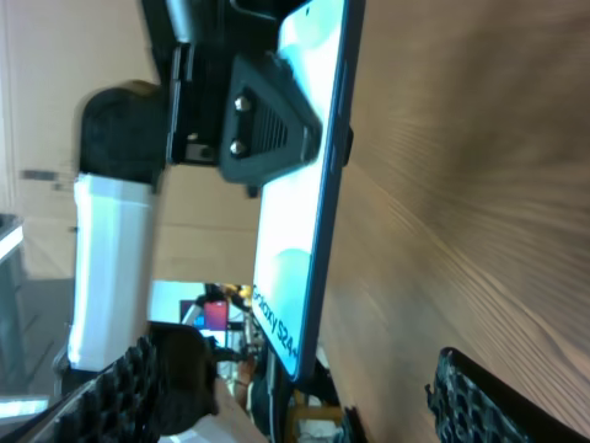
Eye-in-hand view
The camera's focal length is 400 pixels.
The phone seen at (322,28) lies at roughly 15cm from the camera.
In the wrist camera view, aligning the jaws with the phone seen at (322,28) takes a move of 1cm to the right and 7cm up.
